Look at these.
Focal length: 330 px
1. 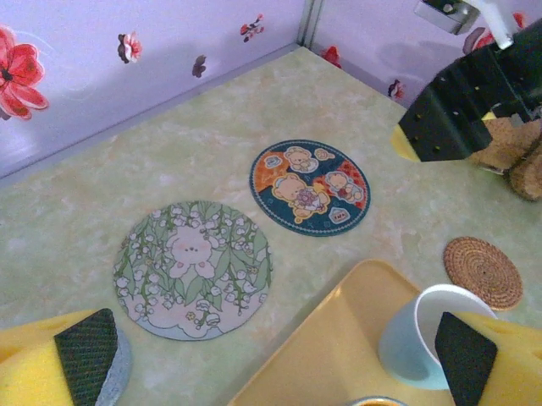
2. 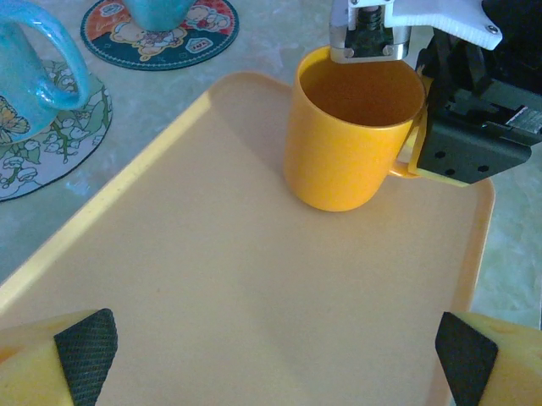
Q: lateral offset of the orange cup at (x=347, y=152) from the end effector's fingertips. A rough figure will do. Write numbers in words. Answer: four centimetres right
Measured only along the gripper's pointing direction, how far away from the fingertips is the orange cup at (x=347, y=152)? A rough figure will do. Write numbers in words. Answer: twelve centimetres
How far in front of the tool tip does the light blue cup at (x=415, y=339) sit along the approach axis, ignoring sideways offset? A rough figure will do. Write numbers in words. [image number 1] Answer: twelve centimetres
